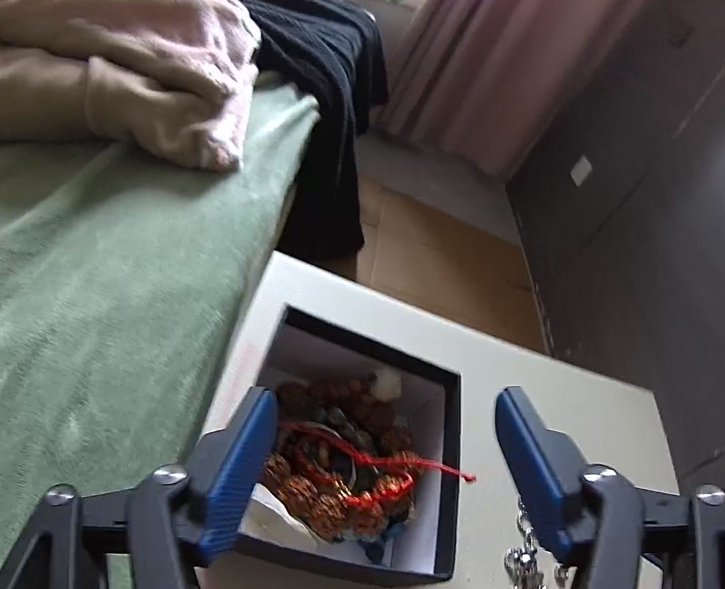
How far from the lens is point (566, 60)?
118.6 cm

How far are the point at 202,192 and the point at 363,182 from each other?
1005 millimetres

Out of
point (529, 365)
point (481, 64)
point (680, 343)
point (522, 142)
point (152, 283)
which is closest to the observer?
point (152, 283)

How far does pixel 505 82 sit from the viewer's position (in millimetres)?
1323

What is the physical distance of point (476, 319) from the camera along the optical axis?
1.052 m

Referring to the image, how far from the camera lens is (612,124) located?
1.069 metres

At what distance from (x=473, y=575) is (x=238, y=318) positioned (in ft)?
0.751

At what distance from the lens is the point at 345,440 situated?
0.203 metres

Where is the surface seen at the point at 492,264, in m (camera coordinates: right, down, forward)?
(0.416, -0.095, 1.262)

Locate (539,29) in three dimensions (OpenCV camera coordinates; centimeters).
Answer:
(62.6, -95.4, 114.6)

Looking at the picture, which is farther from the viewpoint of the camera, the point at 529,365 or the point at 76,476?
the point at 529,365

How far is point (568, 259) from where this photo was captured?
1.135 meters

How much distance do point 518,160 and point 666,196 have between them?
0.840 meters

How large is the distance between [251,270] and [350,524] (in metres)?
0.205

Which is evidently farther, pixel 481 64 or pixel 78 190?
pixel 481 64

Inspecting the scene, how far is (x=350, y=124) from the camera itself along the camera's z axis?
2.308ft

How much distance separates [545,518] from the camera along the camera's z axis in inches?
2.50

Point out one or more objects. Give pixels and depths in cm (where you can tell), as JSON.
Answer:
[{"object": "white table", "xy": [593, 422], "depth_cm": 31.8}, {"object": "black jewelry box", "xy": [450, 456], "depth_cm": 18.8}, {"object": "black garment", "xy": [327, 90], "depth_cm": 55.8}, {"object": "green sheet", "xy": [47, 289], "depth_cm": 20.3}, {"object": "silver chain", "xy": [526, 566]}, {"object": "red cord", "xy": [380, 472]}]
